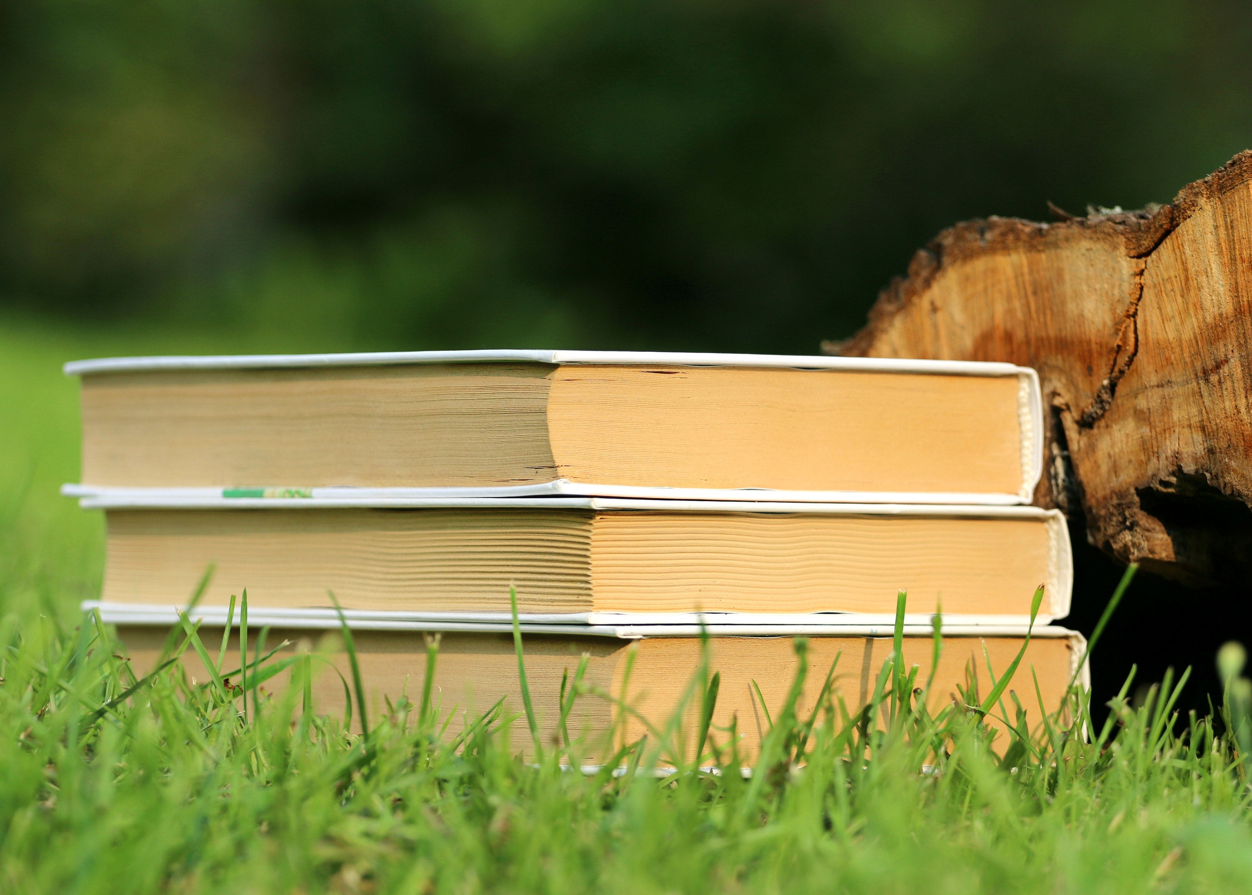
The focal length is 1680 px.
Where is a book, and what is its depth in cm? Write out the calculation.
Position in the image: (594, 552)
Opposite edges: (113, 552), (1067, 560)
Apparent span = √((1067 − 113)² + (560 − 552)²) = 954 px
Actual span ≈ 22.0 cm
Depth = focal length × actual span / apparent span = 1680 × 22.0 / 954 = 38.7 cm
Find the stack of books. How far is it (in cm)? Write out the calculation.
Position in the image: (582, 516)
Opposite edges: (72, 493), (1063, 546)
Apparent span = √((1063 − 72)² + (546 − 493)²) = 992 px
Actual span ≈ 22.9 cm
Depth = focal length × actual span / apparent span = 1680 × 22.9 / 992 = 38.8 cm
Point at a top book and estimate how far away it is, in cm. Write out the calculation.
Position in the image: (569, 426)
Opposite edges: (88, 418), (1042, 426)
Apparent span = √((1042 − 88)² + (426 − 418)²) = 954 px
Actual span ≈ 22.1 cm
Depth = focal length × actual span / apparent span = 1680 × 22.1 / 954 = 38.9 cm
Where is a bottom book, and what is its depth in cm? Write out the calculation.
Position in the image: (639, 676)
Opposite edges: (135, 669), (1082, 676)
Apparent span = √((1082 − 135)² + (676 − 669)²) = 947 px
Actual span ≈ 21.4 cm
Depth = focal length × actual span / apparent span = 1680 × 21.4 / 947 = 38.0 cm
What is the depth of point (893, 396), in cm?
39.2
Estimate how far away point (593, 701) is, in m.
0.366
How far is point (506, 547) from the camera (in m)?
0.376
